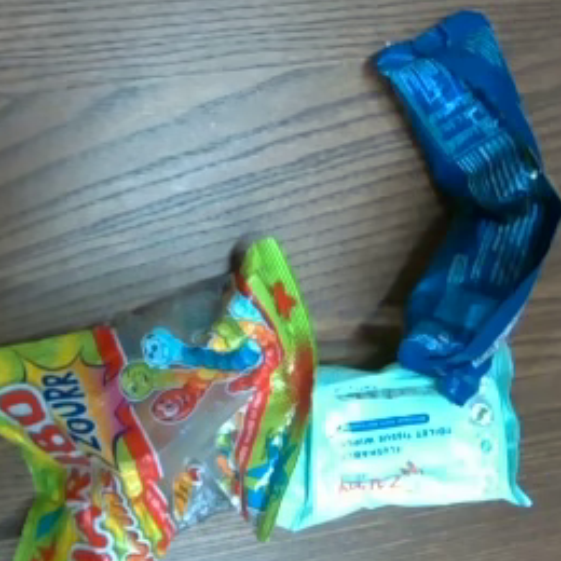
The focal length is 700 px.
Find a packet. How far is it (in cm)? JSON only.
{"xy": [404, 449], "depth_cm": 33.3}
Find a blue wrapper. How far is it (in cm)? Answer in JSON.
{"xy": [447, 72], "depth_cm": 31.7}
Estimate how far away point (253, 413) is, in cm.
31.5
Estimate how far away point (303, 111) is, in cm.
33.5
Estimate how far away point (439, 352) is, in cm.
32.9
